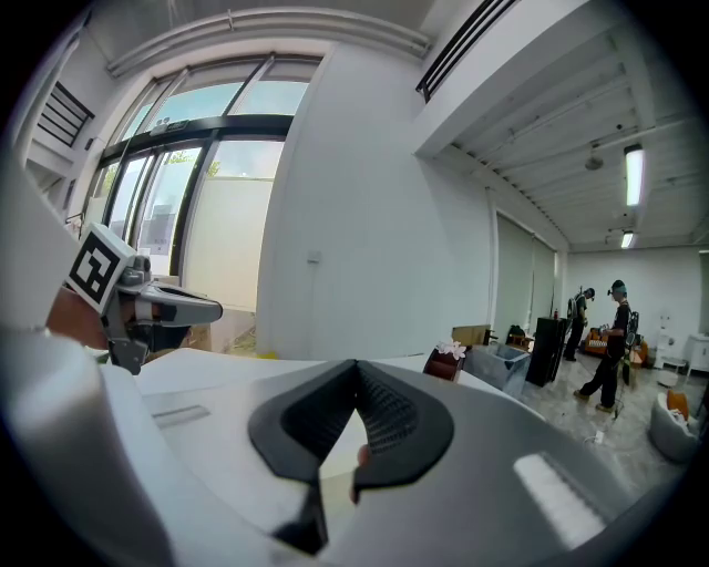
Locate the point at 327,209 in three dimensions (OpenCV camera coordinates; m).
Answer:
(-0.226, -0.523, 1.168)

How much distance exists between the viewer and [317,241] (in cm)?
115.6

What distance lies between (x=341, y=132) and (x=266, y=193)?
873mm

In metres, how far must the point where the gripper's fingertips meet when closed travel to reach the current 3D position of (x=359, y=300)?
1.138

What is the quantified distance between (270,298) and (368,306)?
70.8cm

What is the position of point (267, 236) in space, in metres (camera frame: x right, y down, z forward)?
(-0.626, -0.306, 1.054)

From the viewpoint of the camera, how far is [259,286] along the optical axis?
3.425ft

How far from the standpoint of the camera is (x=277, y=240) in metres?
1.084

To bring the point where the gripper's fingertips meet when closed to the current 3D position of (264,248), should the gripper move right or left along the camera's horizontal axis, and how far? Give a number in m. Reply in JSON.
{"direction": "left", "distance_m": 0.637}

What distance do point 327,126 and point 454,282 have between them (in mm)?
1856

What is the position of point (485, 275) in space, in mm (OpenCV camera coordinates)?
(1443, -60, 1618)

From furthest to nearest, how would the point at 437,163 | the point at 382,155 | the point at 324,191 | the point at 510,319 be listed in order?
the point at 510,319, the point at 437,163, the point at 382,155, the point at 324,191

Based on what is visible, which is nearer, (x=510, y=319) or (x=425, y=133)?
(x=425, y=133)

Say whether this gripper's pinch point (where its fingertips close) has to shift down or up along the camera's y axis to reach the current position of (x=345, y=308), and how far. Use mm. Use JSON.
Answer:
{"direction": "down", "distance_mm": 153}

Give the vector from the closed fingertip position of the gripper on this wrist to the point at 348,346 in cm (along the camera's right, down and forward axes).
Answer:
(-6.6, 44.8, 111.6)

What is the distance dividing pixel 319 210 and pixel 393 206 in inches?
23.89

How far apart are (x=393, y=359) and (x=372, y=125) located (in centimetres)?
191.3

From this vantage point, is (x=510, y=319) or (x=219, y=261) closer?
(x=219, y=261)

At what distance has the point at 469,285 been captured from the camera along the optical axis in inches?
60.64

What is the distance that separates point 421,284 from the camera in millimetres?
1378

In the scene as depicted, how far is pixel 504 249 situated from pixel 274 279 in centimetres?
291.1

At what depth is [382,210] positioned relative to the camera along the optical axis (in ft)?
4.194

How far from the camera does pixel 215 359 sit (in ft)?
1.593

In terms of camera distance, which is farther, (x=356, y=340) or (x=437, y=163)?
(x=437, y=163)

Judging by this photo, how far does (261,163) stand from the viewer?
4.300ft

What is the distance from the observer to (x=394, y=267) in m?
1.310

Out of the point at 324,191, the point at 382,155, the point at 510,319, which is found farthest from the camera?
the point at 510,319
